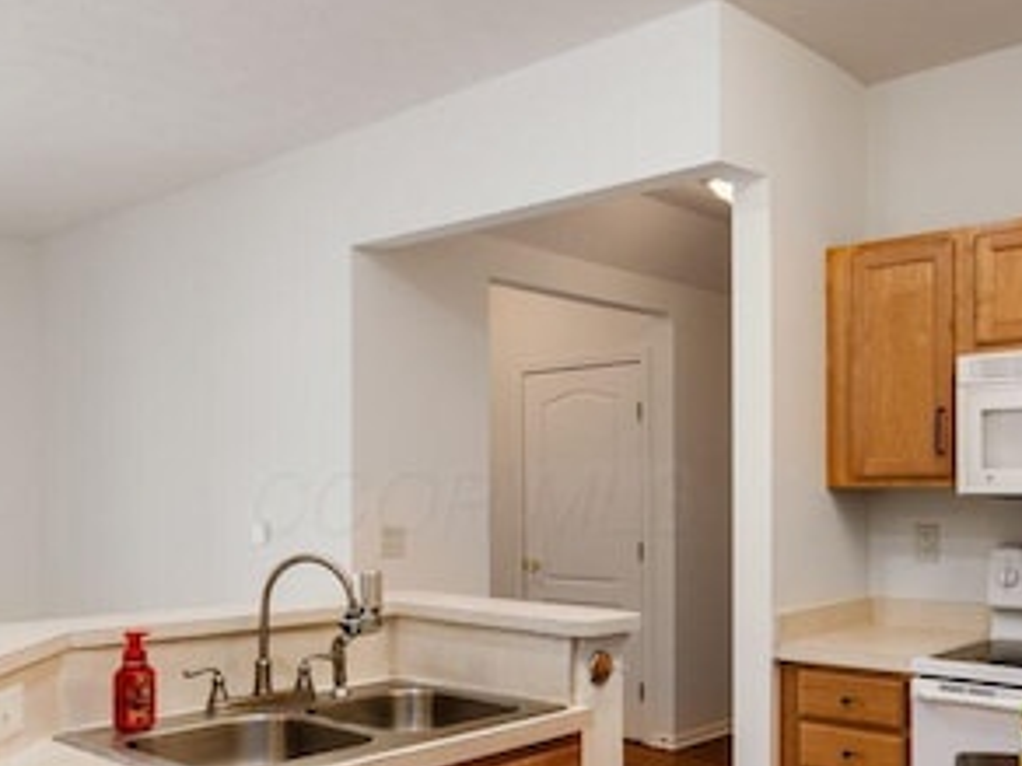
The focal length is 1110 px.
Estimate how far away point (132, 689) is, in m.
2.127
